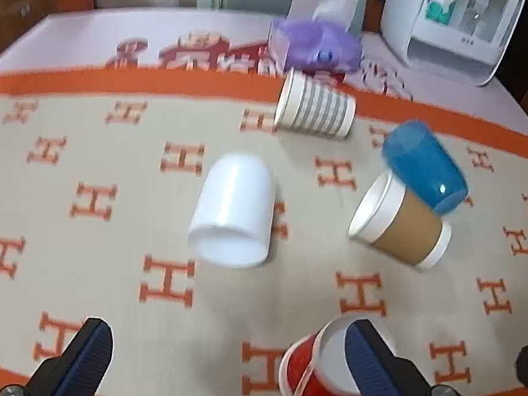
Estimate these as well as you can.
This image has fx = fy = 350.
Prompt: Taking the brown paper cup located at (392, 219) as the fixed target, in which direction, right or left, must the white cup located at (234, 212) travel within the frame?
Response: Right.

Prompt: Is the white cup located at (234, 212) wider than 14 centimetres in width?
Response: No.

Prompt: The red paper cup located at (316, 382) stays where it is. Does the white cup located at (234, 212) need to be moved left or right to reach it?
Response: Right.

